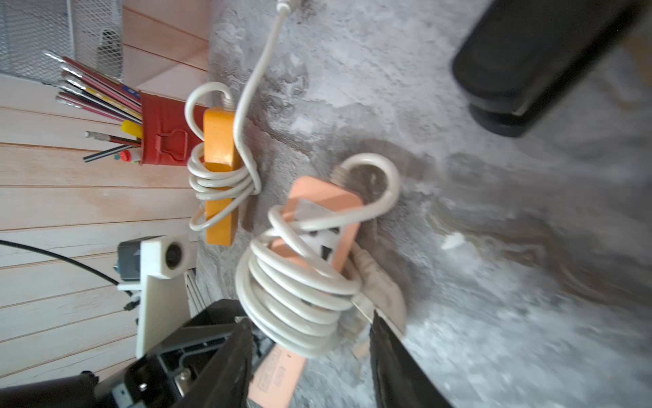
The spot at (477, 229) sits 11.8 cm from the camera.
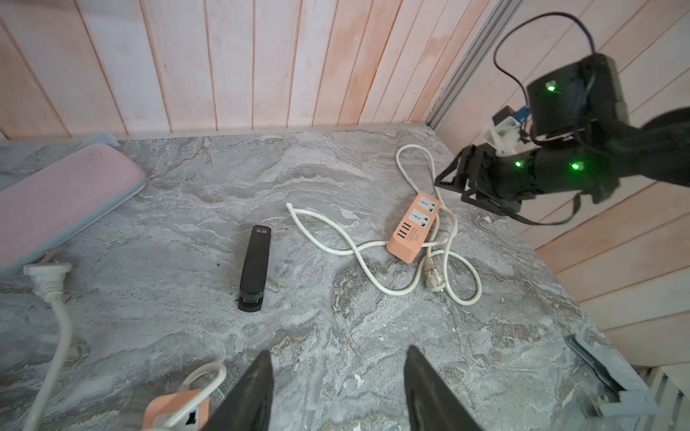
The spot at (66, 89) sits 31.3 cm from the camera.
